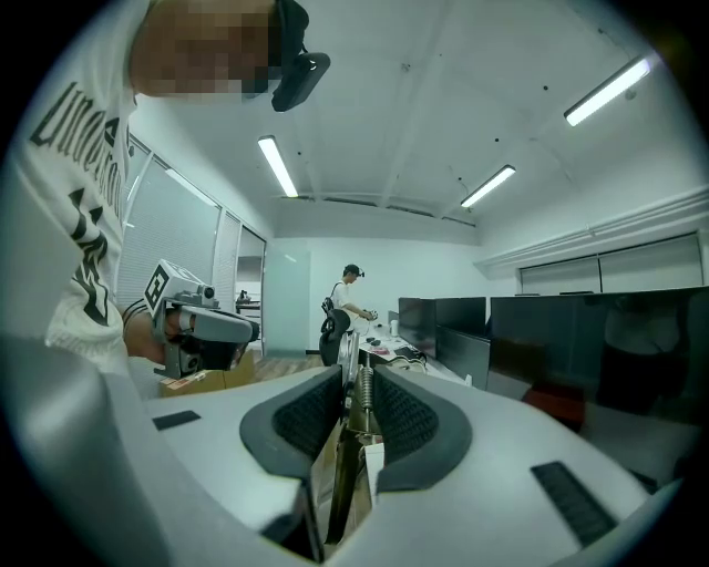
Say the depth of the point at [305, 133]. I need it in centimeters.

191.7 centimeters from the camera.

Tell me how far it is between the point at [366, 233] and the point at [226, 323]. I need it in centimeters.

Roughly 378.5 centimeters in a straight line.

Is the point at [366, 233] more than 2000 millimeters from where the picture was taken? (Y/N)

Y

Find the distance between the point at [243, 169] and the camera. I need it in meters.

Depth: 2.102 meters.

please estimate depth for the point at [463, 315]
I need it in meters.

Maybe 1.034 meters.

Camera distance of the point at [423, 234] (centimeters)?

383.6 centimeters or so.

